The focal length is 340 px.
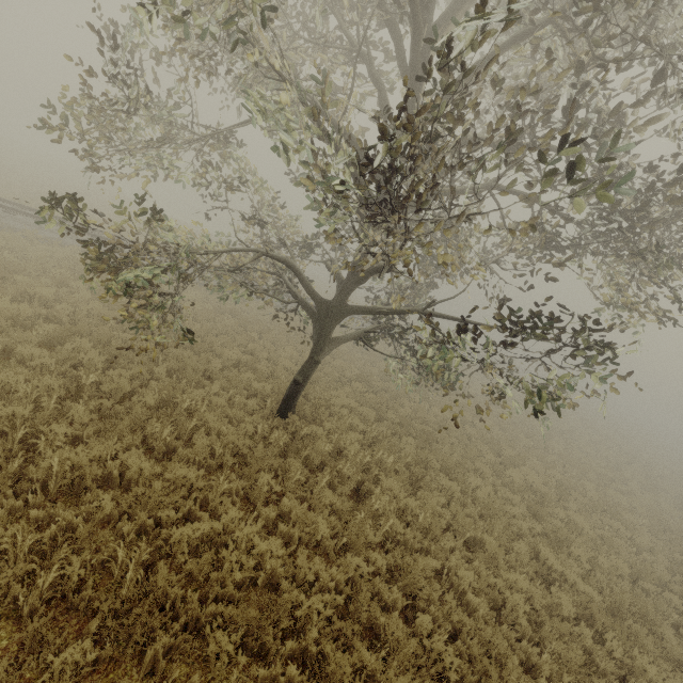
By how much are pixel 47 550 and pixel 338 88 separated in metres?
12.3

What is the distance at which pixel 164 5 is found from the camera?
3697 millimetres

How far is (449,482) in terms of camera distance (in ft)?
32.1

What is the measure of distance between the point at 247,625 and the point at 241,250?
7.22 meters

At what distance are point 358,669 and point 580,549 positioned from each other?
7670 mm

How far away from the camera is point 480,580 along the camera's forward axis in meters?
7.05

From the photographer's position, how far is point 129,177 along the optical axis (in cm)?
794

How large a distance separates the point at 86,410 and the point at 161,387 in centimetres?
188

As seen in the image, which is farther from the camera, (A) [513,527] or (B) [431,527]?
(A) [513,527]

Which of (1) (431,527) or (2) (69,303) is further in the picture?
(2) (69,303)

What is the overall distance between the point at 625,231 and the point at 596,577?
27.9ft

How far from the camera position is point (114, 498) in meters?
5.70

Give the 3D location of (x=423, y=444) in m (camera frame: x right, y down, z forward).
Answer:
(2.85, 3.59, 11.91)

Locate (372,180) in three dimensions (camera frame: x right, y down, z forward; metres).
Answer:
(0.45, -2.30, 4.88)

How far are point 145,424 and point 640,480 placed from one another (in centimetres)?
2478

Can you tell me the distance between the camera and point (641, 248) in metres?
6.38

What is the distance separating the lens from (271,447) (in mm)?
8156

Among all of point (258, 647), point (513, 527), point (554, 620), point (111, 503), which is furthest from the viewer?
point (513, 527)

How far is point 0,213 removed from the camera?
15.0 m

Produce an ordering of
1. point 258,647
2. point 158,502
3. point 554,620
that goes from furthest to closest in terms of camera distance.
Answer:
point 554,620 > point 158,502 > point 258,647
